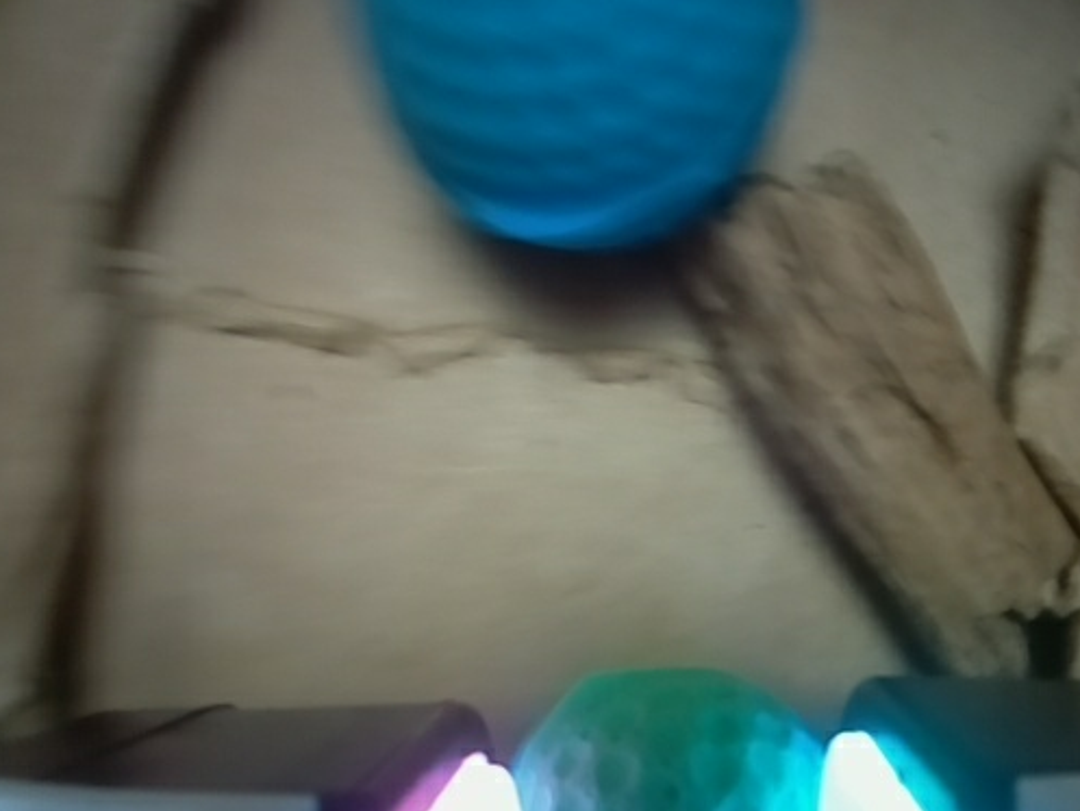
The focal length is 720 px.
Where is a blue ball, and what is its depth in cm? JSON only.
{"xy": [585, 105], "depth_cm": 5.1}
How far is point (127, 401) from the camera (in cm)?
7.6
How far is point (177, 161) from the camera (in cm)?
7.7
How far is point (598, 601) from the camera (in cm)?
8.0
